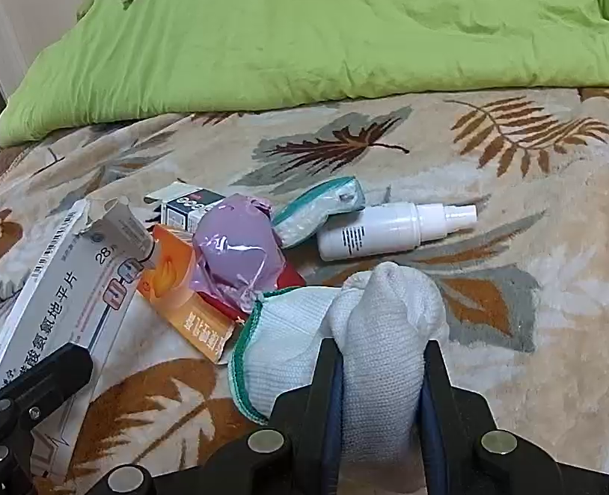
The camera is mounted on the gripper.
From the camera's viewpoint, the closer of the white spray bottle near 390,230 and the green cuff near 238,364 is the green cuff.
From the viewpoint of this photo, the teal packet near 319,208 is 25.2 centimetres away.
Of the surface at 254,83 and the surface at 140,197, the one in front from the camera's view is the surface at 140,197.
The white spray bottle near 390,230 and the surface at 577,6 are 44.1 centimetres apart.
